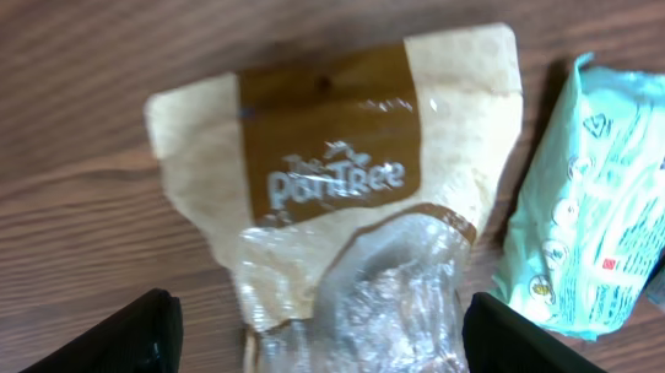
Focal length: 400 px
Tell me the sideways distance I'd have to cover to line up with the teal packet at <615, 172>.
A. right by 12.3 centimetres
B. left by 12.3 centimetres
A
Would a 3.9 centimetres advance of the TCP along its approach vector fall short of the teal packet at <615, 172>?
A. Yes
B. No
A
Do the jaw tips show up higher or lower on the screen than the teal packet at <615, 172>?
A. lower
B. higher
A
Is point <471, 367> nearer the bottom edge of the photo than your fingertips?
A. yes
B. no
A
